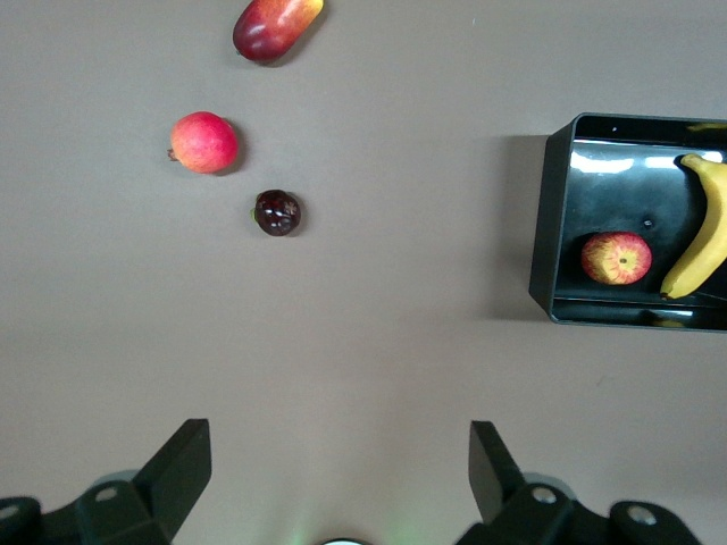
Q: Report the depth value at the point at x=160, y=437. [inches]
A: About 26.5 inches
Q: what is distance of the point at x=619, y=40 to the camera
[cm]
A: About 56.1 centimeters
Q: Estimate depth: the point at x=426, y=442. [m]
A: About 0.664 meters
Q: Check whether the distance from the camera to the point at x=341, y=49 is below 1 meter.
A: Yes
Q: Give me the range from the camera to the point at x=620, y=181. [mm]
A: About 589 millimeters
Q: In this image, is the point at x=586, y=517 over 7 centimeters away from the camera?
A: Yes
